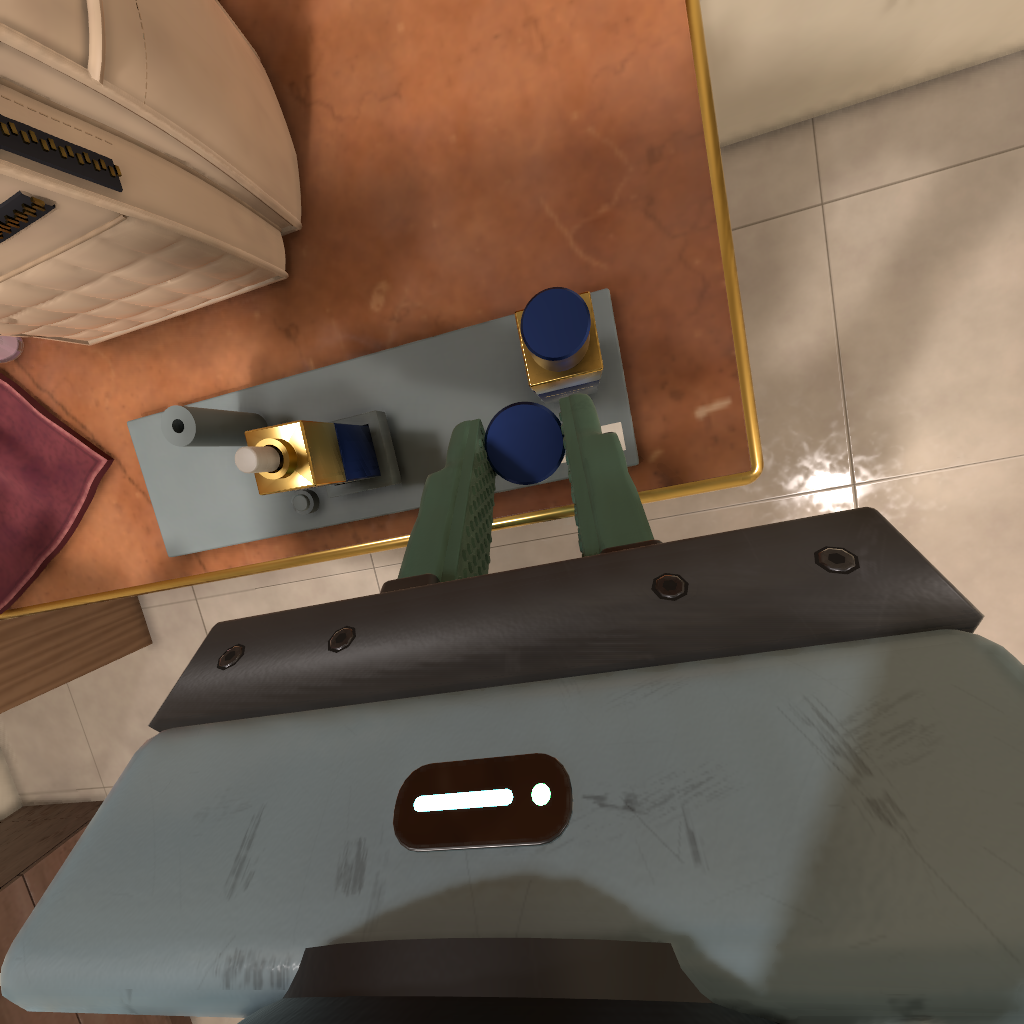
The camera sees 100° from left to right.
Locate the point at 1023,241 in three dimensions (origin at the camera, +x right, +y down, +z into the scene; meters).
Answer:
(1.019, -0.539, 0.851)

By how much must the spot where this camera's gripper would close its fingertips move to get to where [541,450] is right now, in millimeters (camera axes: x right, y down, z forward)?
(5, 8, -11)

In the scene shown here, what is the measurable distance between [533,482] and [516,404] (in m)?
0.026

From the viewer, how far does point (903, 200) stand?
872mm

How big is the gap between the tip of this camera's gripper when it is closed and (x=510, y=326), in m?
0.152

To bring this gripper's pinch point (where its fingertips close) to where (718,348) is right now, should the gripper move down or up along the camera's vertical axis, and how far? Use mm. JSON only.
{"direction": "up", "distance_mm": 74}

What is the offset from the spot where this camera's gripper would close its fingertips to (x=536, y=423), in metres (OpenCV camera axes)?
(0.003, -0.001, -0.013)

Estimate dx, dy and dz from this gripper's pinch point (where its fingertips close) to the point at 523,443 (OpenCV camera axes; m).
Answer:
(-0.001, 0.005, -0.011)

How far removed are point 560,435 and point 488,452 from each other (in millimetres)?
24

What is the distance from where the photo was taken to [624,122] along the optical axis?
0.838 feet

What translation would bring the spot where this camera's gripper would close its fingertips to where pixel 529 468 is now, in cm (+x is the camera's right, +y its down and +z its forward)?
(0.1, 1.4, -1.0)

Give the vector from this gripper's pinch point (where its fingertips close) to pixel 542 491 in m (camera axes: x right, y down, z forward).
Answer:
(0.016, 0.014, 0.147)

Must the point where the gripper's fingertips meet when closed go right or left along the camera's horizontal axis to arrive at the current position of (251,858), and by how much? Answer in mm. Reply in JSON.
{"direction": "left", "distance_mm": 33}

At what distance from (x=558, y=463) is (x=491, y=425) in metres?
0.025

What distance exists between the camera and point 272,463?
0.207 meters

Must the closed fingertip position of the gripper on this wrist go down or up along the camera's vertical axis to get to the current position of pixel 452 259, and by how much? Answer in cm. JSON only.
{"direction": "up", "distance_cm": 14.0}

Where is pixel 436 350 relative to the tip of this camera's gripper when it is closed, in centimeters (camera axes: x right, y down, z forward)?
(-5.5, -7.9, 13.2)

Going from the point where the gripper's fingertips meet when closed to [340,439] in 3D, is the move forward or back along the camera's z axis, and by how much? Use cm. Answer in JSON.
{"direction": "forward", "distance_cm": 9.7}

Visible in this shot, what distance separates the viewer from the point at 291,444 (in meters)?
0.217

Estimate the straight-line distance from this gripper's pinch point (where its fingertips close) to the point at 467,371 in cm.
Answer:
15.0
